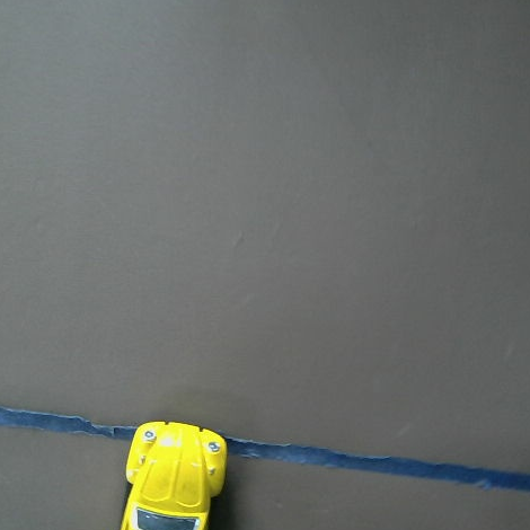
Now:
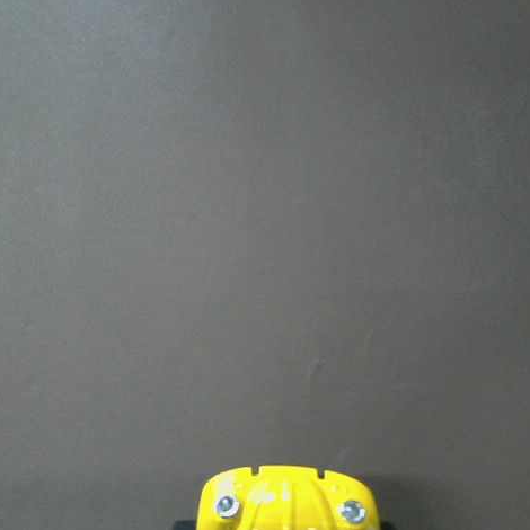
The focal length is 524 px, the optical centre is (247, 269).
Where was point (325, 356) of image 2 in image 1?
[247, 234]
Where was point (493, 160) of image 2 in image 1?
[381, 121]
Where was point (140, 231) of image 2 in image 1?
[131, 126]
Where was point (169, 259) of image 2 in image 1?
[150, 150]
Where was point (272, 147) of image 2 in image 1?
[235, 82]
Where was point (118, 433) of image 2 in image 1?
[98, 264]
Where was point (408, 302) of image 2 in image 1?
[307, 207]
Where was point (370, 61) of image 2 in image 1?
[313, 33]
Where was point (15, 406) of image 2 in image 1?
[24, 236]
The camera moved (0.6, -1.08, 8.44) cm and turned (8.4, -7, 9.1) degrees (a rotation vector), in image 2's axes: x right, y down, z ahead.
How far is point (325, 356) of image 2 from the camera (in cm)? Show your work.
In image 1: (247, 234)
Lens distortion: small
With the camera's turn undone = (247, 234) rotated by (-8.4, 7, -9.1) degrees = (312, 306)
Disparity in y = 306 - 356 = -50 px
Pixels from centre = 306 - 269 = 37 px
Depth = (focal length · move down - pixels from centre · move ahead) / disparity = (524 · (-1.08) - 37 · 8.44) / (-50) = (-565.92 - 312.28) / (-50) = -878.2 / (-50) = 17.6 cm
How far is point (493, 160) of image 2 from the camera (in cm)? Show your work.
In image 1: (381, 121)
Lens distortion: small
With the camera's turn undone = (381, 121) rotated by (-8.4, 7, -9.1) degrees = (426, 173)
Disparity in x = 426 - 493 = -67 px
Pixels from centre = 426 - 247 = 179 px
Depth = (focal length · move right - pixels from centre · move ahead) / disparity = (524 · 0.6 - 179 · 8.44) / (-67) = (314.4 - 1510.76) / (-67) = -1196.36 / (-67) = 17.9 cm
